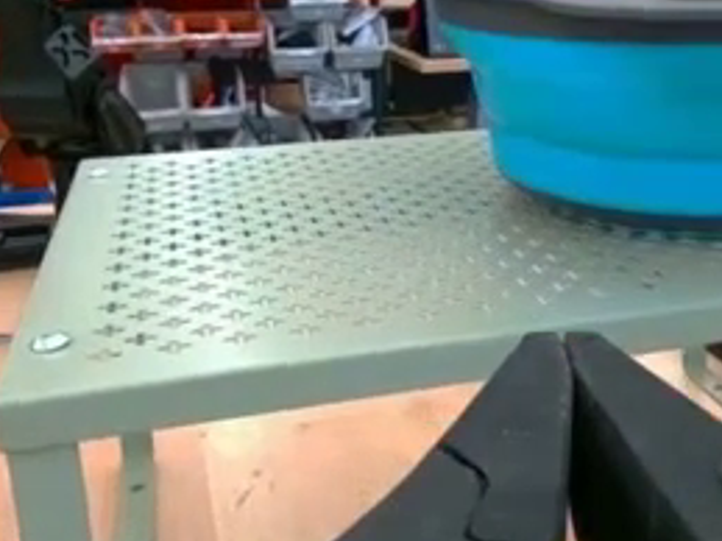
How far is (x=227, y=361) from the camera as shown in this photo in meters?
0.22

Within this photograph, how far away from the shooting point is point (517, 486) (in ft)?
0.22

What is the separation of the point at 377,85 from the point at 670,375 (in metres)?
2.27

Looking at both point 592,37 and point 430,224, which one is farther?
point 430,224

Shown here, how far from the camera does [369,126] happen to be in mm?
2738

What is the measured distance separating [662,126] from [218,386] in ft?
0.48

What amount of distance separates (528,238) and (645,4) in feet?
0.30

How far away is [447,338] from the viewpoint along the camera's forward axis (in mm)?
225

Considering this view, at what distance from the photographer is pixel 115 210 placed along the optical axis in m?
0.34

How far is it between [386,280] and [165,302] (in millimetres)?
62

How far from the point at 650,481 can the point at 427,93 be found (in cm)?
267.7

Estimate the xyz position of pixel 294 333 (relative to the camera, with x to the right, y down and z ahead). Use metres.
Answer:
(-0.016, 0.016, 0.234)

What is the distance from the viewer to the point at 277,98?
272.9 centimetres

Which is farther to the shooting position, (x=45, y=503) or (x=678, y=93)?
(x=678, y=93)

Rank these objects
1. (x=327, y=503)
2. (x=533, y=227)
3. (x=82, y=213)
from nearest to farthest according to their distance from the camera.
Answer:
(x=533, y=227) < (x=82, y=213) < (x=327, y=503)

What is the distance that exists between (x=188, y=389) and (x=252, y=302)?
4.5cm

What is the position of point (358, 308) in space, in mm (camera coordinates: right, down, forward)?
(0, 10, 246)

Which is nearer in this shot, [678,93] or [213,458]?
[678,93]

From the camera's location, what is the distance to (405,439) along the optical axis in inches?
18.71

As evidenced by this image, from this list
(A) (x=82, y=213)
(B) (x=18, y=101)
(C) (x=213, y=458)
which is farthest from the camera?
(B) (x=18, y=101)

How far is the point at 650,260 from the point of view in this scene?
10.53 inches

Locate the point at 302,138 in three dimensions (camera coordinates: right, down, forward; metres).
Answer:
(-0.168, -0.401, 2.745)

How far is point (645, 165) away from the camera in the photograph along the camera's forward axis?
27.1 centimetres
